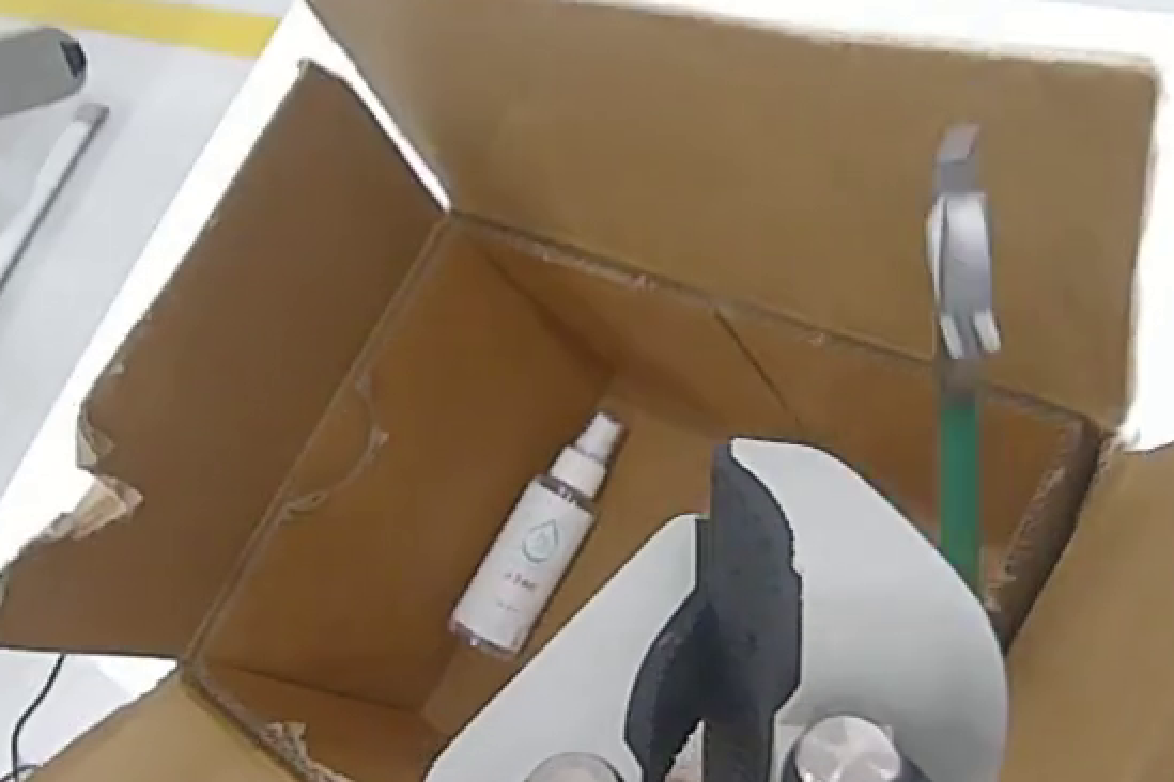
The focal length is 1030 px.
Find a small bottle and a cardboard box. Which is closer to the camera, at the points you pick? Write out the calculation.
Small bottle: pixel (548, 528), depth ≈ 52.7 cm
Cardboard box: pixel (681, 231), depth ≈ 35.4 cm
Comparison: 35.4 < 52.7
Closer to the camera: cardboard box
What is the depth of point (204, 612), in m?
0.41
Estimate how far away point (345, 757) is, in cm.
41.3
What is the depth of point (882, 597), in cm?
9.9
